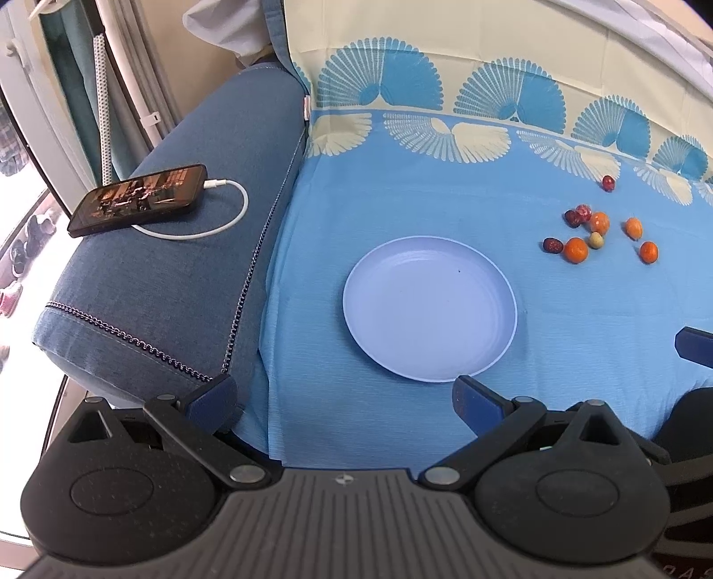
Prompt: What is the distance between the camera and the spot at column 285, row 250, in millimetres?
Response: 428 millimetres

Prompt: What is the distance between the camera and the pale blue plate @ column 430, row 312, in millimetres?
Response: 372 millimetres

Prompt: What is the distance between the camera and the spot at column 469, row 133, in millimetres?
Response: 603 millimetres

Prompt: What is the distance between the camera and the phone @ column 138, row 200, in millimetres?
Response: 278 millimetres

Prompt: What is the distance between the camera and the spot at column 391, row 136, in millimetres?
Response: 614 millimetres

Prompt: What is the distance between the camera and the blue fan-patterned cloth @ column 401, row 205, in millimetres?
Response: 496 millimetres

